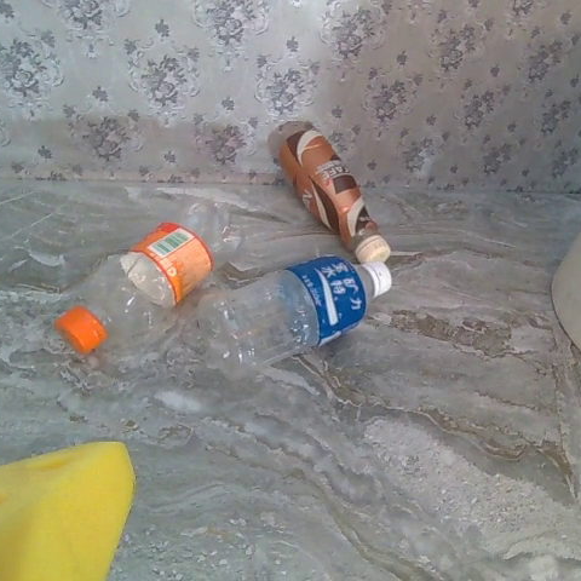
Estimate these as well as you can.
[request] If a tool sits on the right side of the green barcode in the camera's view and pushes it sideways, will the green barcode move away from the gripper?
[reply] Yes
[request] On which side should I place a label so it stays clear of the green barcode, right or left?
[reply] Right
